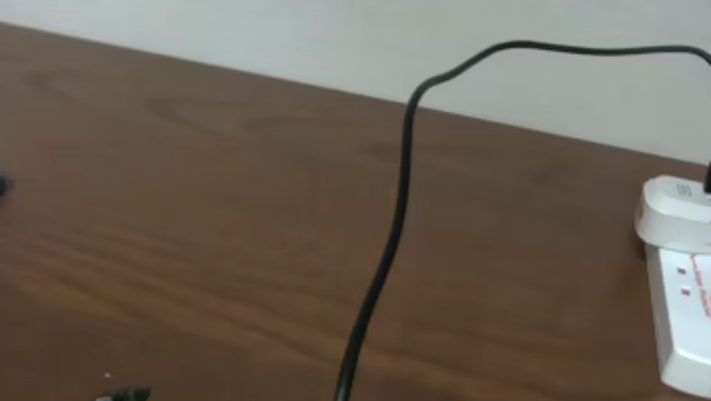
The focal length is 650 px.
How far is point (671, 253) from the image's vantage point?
39.1 cm

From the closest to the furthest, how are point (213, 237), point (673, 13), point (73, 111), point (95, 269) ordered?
point (95, 269) → point (213, 237) → point (673, 13) → point (73, 111)

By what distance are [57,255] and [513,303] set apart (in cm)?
26.6

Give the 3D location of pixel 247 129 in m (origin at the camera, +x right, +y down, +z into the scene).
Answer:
(-0.086, -0.059, 0.559)

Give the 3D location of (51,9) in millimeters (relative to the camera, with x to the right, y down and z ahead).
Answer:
(-297, -190, 698)

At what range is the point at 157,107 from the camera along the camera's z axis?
586mm

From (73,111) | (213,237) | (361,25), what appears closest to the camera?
(213,237)

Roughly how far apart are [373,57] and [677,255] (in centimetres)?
34.3

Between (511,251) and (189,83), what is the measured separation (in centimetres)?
36.0

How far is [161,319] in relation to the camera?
35.9cm

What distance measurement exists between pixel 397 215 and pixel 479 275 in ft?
0.253

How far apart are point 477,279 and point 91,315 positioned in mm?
214

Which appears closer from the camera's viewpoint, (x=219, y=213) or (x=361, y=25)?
(x=219, y=213)

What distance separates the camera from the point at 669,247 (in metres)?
0.395

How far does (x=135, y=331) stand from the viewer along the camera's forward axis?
0.351m

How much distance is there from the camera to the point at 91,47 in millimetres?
699

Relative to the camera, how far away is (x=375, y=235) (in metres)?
0.435

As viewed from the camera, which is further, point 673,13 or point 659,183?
point 673,13

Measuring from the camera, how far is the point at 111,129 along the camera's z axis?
0.544m

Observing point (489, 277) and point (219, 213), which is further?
point (219, 213)

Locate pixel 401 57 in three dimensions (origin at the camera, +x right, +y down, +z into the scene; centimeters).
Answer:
(4.6, -13.4, 61.2)

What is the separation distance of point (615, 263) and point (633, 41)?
23.3 cm

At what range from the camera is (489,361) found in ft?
1.103
